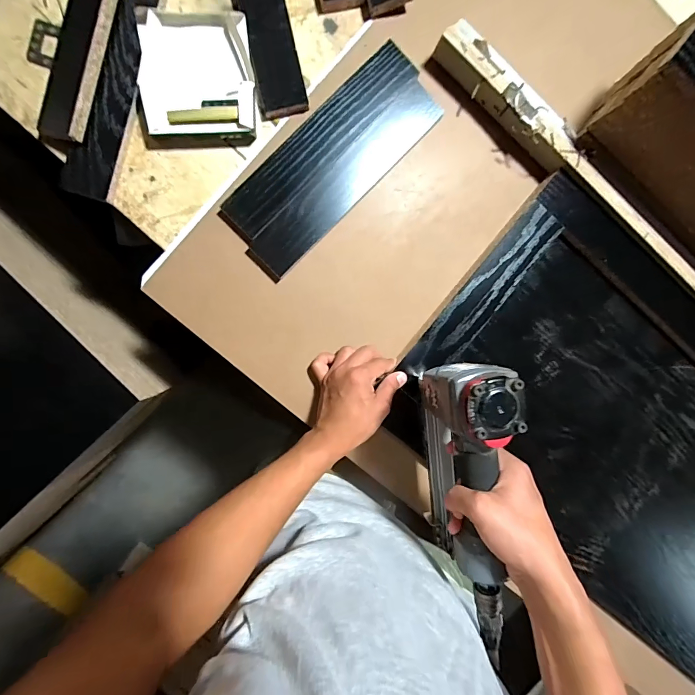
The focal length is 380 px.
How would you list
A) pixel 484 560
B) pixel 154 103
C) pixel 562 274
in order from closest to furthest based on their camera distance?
pixel 484 560, pixel 154 103, pixel 562 274

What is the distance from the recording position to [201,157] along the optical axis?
0.469 meters

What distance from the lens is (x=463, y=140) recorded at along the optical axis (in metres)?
0.498

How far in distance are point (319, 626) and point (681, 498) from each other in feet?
1.926

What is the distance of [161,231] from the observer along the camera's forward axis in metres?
0.469

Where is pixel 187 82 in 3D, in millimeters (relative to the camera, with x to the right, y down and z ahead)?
(-189, -313, 450)

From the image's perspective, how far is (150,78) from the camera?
43.2 centimetres

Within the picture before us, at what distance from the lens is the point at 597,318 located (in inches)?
20.66

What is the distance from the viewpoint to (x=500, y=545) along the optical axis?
1.008 feet

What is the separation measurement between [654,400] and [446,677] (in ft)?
1.598

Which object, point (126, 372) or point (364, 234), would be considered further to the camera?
point (126, 372)

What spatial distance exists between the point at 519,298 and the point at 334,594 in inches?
16.49

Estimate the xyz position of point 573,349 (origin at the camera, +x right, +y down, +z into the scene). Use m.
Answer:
(0.314, 0.003, 0.531)

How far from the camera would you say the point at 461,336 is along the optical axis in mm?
487

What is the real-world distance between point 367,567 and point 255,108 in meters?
0.514

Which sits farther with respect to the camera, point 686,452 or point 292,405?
point 686,452

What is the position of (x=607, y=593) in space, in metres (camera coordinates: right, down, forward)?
(0.366, 0.346, 0.536)

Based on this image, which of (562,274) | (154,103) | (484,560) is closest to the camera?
(484,560)

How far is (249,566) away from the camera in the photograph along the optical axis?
0.335 meters

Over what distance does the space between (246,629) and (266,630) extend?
28 mm

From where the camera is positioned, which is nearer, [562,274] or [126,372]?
[562,274]

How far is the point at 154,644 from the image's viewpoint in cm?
25.1

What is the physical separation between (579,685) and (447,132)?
56.7 cm
